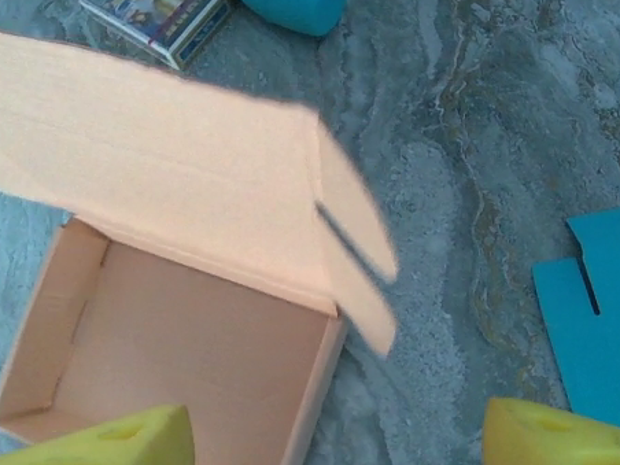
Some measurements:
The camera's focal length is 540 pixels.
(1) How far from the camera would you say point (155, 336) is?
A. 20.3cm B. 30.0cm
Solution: B
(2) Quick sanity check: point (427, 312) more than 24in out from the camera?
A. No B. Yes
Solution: A
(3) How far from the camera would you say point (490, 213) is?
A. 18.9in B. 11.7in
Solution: B
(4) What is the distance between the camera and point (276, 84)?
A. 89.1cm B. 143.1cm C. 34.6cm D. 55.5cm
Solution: C
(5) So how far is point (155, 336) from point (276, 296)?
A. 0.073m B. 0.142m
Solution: A
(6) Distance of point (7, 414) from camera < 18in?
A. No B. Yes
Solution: B
